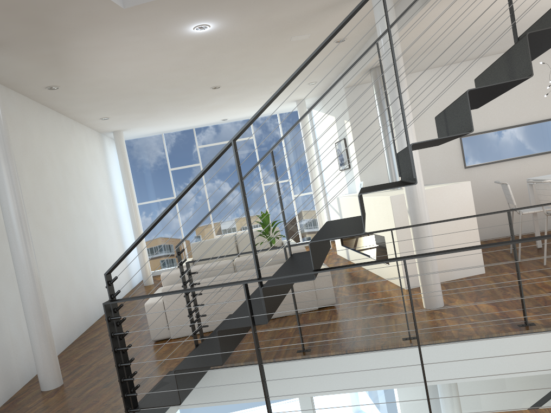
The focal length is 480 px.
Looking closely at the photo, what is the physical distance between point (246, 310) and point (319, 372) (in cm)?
90

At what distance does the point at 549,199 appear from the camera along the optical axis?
3.96m

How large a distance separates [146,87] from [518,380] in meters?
4.41

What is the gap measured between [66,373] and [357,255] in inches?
136

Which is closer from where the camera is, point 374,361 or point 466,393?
point 374,361

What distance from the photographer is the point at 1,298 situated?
136 inches

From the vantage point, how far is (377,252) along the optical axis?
4933mm

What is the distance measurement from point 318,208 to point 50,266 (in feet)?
13.9

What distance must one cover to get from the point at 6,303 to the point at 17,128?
1655 mm

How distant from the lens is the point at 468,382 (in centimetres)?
373

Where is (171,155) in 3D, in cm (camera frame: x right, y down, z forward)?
(-182, -88, 842)

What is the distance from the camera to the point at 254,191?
337 inches

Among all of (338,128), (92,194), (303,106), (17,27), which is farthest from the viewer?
(303,106)

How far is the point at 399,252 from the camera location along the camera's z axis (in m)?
4.25

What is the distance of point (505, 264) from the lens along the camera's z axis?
450 cm

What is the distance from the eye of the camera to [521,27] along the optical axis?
4.72m

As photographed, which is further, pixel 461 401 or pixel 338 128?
pixel 338 128

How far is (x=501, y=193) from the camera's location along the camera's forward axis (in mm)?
5912

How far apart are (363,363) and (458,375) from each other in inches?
22.4

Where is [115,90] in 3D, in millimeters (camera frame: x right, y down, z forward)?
(-1665, -1206, 5046)

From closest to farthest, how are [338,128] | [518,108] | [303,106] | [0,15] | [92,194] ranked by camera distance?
[0,15]
[518,108]
[92,194]
[338,128]
[303,106]

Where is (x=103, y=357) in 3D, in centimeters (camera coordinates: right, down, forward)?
(-139, 123, 387)

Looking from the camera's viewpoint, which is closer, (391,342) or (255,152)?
(391,342)
